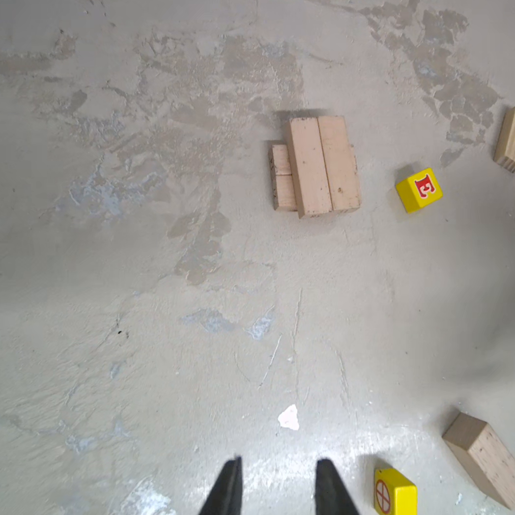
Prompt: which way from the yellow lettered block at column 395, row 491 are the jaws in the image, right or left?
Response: left

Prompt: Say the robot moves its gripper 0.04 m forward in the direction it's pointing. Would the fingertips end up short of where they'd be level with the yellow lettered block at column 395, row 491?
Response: yes

